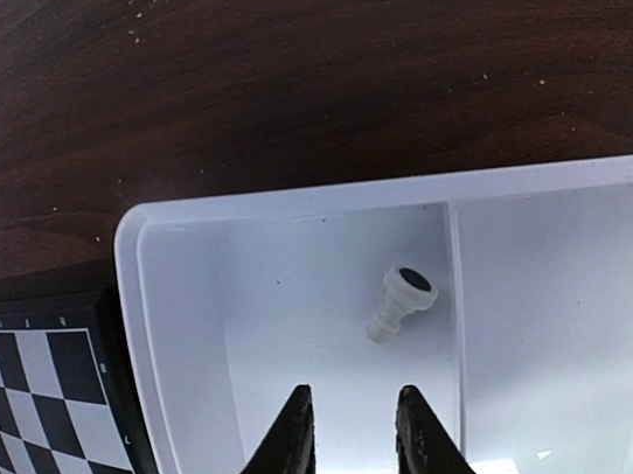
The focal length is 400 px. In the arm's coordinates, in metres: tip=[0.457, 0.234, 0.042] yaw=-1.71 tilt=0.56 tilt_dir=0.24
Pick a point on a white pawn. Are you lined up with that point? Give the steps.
White pawn: pixel (409, 292)
Where the gripper would land: (373, 373)
Error right in the picture ~ 0.012 m
Error up in the picture ~ 0.028 m
Picture right, in the arm's axes = (cos(yaw), sin(yaw)) = (cos(-1.71), sin(-1.71)) = (-0.139, -0.990)
Picture up, in the arm's axes = (-sin(yaw), cos(yaw)) = (0.990, -0.139)
Move = error right * picture right + error up * picture up = 0.012 * (-0.139, -0.990) + 0.028 * (0.990, -0.139) = (0.026, -0.016) m
New position = tip + move = (0.457, 0.234) + (0.026, -0.016) = (0.483, 0.218) m
Length of the move = sqrt(0.026**2 + (-0.016)**2) = 0.031 m
Lined up (within 0.02 m)? 0.031 >= 0.02, so no
